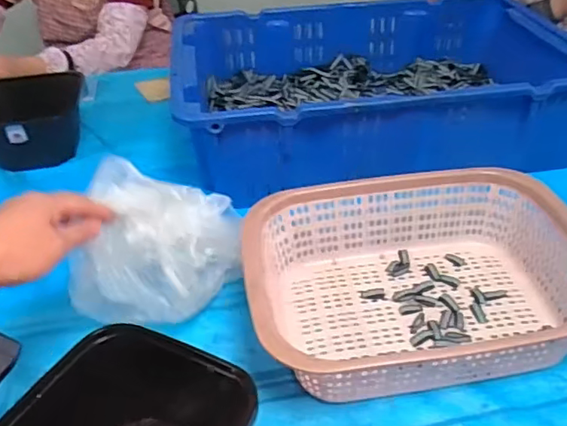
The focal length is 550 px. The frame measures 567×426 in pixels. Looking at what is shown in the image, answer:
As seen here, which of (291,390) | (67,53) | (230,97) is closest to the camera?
(291,390)

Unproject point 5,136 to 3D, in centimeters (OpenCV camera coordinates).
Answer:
(-42.9, -11.8, 88.3)

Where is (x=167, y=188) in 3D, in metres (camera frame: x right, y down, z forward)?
(-0.125, -0.027, 0.608)

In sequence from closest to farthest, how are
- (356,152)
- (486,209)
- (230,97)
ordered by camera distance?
1. (486,209)
2. (356,152)
3. (230,97)

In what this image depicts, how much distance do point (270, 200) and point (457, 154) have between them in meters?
0.335

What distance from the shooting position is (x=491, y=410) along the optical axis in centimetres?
55.1

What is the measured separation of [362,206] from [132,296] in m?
0.297

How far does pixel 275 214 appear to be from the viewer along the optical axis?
2.205 feet

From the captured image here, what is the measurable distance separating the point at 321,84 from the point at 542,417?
706 mm

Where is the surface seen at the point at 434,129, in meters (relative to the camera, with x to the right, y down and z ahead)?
(0.218, -0.121, 0.786)

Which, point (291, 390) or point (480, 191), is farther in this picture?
point (480, 191)

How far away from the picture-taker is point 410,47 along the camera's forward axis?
3.631 feet

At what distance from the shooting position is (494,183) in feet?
2.274

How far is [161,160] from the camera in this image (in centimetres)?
86.0

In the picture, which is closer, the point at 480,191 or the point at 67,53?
the point at 480,191

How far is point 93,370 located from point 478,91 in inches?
23.14

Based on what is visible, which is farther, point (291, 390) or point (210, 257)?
point (210, 257)

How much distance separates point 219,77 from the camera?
1.103 m

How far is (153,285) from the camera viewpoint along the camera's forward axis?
591 millimetres

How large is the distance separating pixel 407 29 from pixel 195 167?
54.2cm

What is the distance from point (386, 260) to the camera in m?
0.724

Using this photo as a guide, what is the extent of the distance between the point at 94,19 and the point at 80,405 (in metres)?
1.114

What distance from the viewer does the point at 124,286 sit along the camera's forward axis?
1.920 ft
